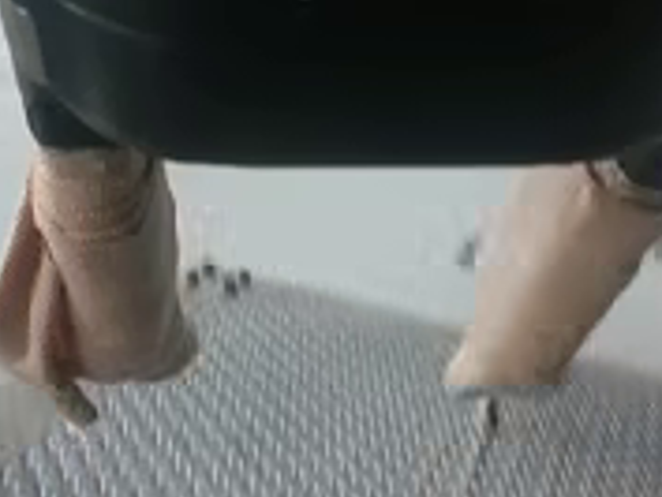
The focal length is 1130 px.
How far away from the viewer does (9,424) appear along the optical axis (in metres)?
0.577

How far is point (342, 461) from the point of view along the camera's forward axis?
599 mm

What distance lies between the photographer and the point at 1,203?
4.678 ft

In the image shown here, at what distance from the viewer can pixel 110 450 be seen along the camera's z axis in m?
0.568

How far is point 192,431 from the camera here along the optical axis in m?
0.602

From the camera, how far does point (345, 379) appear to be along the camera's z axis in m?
0.706

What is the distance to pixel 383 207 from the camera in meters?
1.269

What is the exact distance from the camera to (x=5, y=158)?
4.619 ft

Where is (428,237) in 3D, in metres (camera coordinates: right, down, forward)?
(0.107, -0.012, 1.259)

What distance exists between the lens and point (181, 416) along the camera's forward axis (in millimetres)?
617

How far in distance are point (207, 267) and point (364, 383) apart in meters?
0.206

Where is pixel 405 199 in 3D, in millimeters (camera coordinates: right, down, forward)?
(82, -54, 1260)

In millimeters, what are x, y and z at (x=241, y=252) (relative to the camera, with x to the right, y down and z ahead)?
(-106, 4, 1338)

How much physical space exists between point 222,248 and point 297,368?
25.67 inches
